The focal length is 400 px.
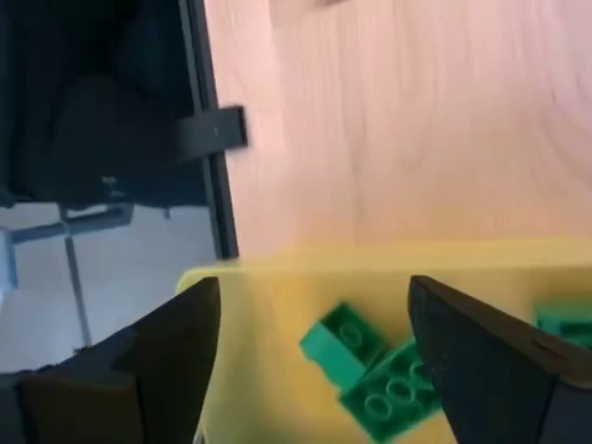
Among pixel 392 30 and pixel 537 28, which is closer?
pixel 537 28

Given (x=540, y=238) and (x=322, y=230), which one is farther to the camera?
(x=322, y=230)

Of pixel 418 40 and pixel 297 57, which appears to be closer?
pixel 418 40

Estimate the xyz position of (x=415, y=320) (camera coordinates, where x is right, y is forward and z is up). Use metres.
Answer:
(0.030, 0.103, -0.025)

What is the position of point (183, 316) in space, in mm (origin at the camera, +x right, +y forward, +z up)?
(-22, 78, -19)

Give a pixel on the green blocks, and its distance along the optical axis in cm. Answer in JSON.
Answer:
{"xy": [341, 339], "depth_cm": 20.6}

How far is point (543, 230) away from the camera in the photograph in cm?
17.0

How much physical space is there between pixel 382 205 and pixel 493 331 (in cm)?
13.3

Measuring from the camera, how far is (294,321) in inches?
9.49

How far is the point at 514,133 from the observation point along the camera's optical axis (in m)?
0.169

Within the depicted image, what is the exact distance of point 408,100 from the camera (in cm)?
18.9

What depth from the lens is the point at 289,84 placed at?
0.220 metres

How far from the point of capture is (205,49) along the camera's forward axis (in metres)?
0.246

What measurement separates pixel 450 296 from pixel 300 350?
0.542ft

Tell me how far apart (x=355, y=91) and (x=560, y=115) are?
87mm

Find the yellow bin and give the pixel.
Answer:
(248, 278)

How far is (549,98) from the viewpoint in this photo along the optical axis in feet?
0.529

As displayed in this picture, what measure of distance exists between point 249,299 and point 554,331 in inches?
5.84

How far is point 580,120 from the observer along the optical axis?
15.7 centimetres
